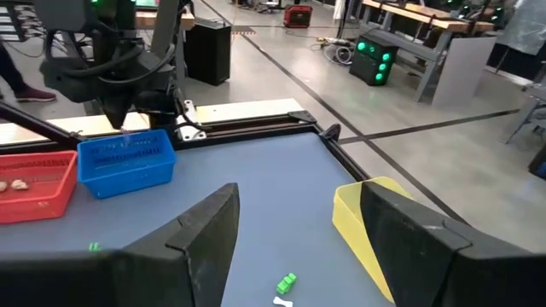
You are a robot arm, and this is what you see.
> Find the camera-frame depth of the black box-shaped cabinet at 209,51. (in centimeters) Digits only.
268.7
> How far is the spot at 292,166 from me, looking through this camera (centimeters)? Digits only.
61.4
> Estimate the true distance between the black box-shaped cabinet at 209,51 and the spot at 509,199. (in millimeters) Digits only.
2733
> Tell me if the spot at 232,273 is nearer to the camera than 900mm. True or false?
true
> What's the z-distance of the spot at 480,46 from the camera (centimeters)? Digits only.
296.0
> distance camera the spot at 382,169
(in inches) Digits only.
80.6
